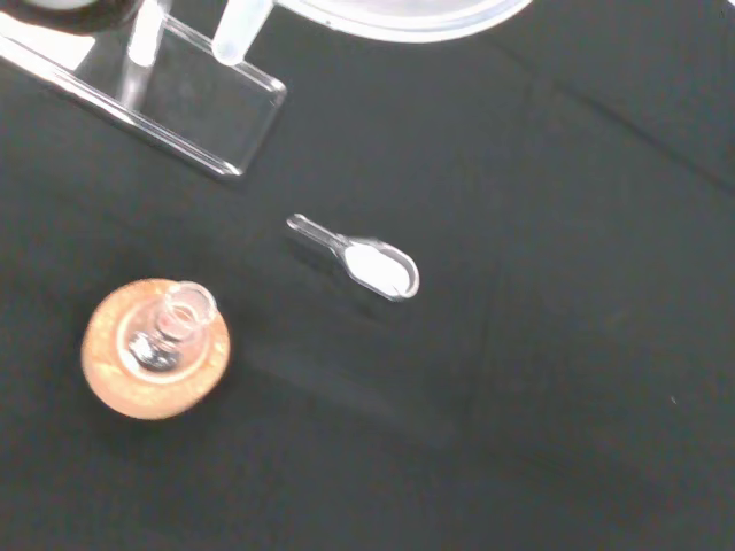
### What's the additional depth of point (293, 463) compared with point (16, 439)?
About 62 millimeters further away.

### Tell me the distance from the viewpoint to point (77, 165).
452 millimeters, roughly.

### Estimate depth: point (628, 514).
It's 546 millimeters away.

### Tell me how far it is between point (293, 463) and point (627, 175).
About 455 millimeters, straight-line.

